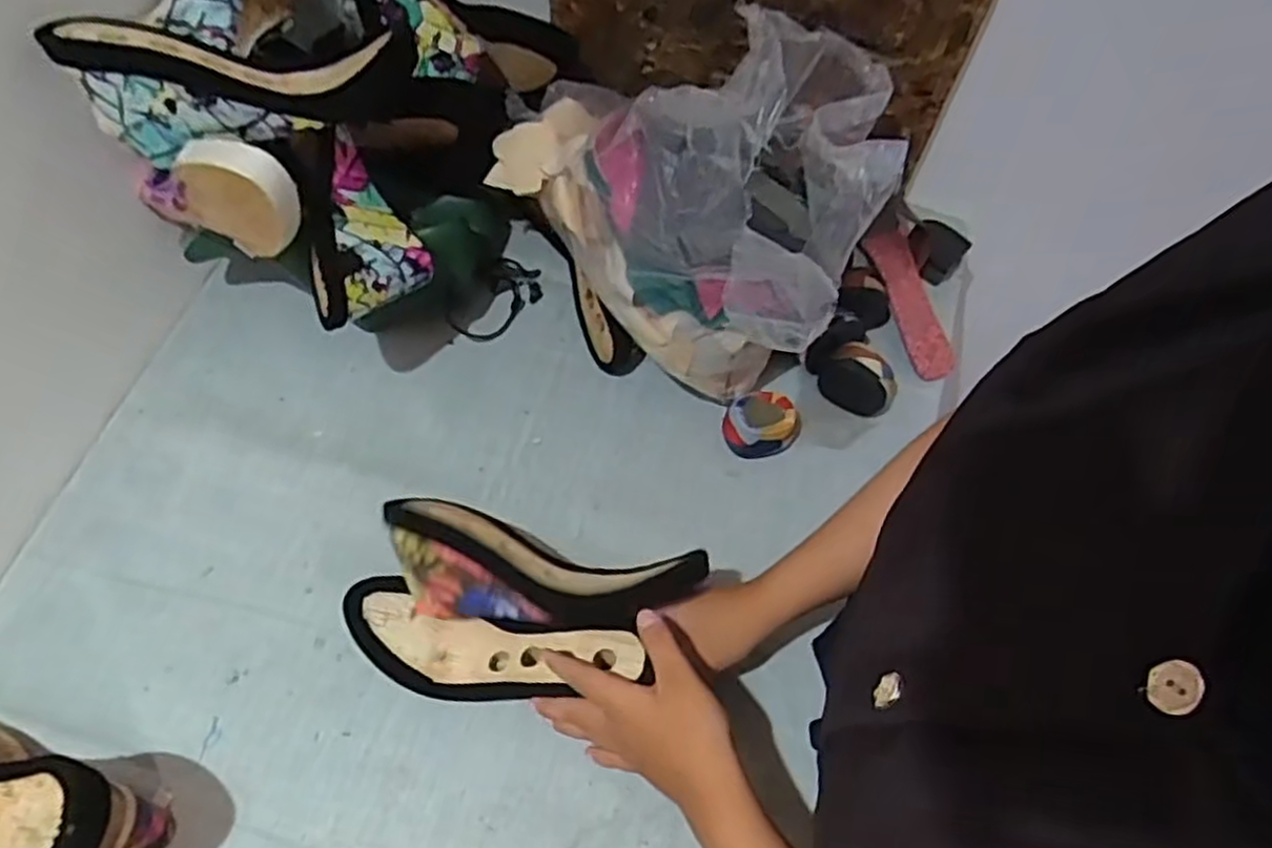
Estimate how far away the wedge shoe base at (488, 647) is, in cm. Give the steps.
Opposite edges: (342, 604), (651, 678)
Actual span ≈ 23.1 cm
Apparent span = √((651 - 342)² + (678 - 604)²) = 318 px
Focal length ≈ 780 px
Distance from the camera = focal length × actual span / apparent span = 780 × 23.1 / 318 = 56.7 cm
